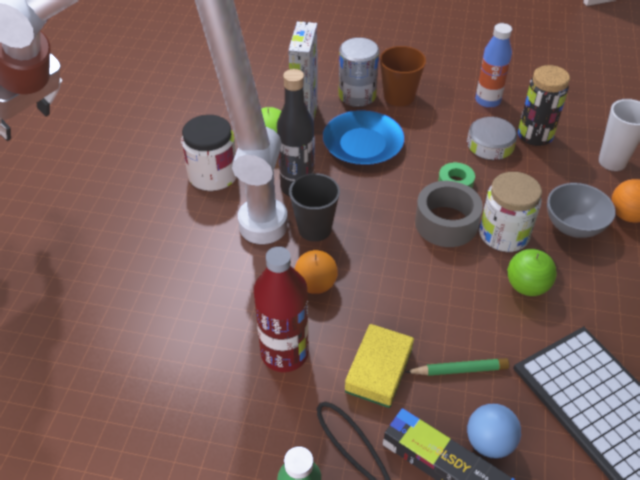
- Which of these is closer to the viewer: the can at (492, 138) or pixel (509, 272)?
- The closer one is pixel (509, 272).
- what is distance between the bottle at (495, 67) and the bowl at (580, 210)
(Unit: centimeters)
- I get 32 cm.
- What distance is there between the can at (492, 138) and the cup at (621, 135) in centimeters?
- About 21 cm apart.
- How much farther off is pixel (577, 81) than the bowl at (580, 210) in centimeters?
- Something like 24 cm.
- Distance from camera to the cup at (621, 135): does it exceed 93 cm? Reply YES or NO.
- YES
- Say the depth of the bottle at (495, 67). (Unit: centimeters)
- Depth: 136 cm.
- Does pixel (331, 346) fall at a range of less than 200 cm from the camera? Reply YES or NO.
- YES
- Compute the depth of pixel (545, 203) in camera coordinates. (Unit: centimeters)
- The depth is 125 cm.
